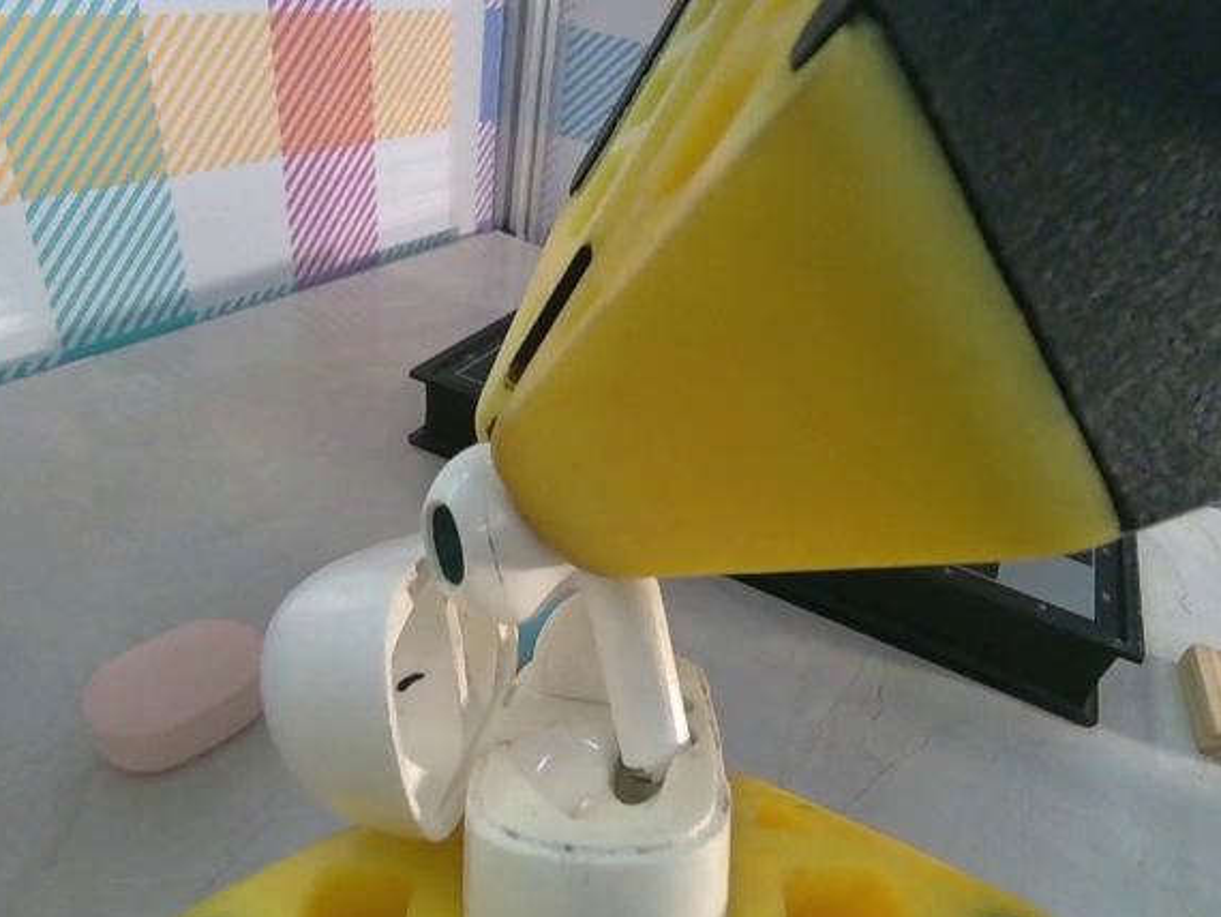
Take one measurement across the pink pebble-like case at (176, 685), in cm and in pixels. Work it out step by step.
Actual size ≈ 4.4 cm
Edge pixels: (154, 640), (209, 749)
Apparent size = √((209 - 154)² + (749 - 640)²) = 122 px
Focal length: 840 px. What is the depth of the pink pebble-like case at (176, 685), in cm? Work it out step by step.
Distance = focal length × actual size / apparent size = 840 × 4.4 / 122 = 30.3 cm
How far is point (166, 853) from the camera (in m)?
0.26
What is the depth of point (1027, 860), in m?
0.30
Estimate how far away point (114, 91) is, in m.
0.47
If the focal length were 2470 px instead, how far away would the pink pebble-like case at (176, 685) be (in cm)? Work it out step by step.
Distance = focal length × actual size / apparent size = 2470 × 4.4 / 122 = 89.1 cm
